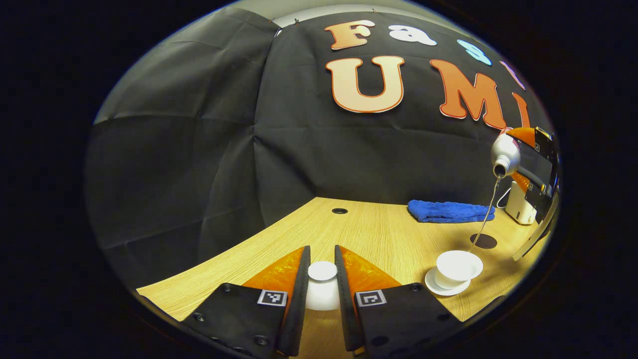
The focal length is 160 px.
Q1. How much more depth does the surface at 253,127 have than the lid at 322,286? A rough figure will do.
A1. 53 cm

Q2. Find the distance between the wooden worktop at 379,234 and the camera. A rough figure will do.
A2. 39 cm

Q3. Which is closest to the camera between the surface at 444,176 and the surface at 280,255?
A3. The surface at 280,255

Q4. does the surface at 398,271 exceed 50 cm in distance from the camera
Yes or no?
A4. No

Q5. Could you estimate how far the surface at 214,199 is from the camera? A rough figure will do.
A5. 47 cm

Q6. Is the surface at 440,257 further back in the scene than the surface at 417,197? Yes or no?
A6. No

